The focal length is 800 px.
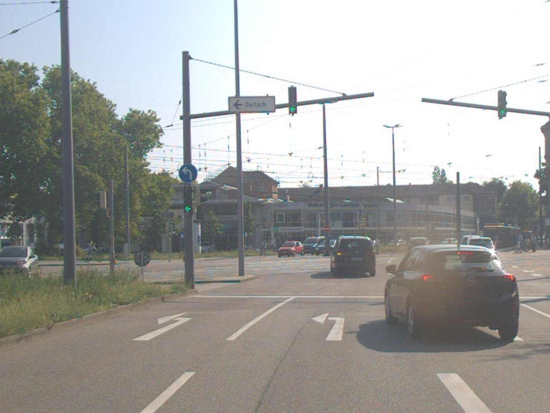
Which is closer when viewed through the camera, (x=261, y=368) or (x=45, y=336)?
(x=261, y=368)

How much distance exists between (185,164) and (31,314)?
1367cm

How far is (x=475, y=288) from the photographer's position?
11423 mm

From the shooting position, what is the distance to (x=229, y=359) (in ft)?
33.2

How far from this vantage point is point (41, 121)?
78380mm

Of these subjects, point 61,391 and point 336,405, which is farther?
point 61,391

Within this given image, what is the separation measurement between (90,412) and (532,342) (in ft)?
23.5

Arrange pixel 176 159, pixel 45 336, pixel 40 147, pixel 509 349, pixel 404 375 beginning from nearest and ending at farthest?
pixel 404 375 < pixel 509 349 < pixel 45 336 < pixel 176 159 < pixel 40 147

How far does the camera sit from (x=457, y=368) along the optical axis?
371 inches

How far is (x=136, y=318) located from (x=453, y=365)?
7876 millimetres

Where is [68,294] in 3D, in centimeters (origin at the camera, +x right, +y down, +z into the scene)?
(-445, 181, 1766)

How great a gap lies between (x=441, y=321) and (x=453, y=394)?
3.59 m

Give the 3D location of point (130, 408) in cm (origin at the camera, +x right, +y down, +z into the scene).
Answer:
(-131, 175, 737)

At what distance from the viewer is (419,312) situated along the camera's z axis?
11569mm

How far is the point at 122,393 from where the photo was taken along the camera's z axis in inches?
316

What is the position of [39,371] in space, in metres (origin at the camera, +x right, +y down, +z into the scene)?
(-2.75, 1.84, 9.57)

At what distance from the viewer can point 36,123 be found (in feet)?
254

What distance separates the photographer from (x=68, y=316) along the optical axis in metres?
14.3

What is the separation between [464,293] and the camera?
37.4ft

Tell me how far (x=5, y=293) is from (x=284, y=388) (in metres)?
8.89

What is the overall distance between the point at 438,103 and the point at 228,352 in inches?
670

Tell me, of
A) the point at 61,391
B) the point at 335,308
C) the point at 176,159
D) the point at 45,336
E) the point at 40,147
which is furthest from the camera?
the point at 40,147

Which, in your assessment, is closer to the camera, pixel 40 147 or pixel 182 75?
pixel 182 75
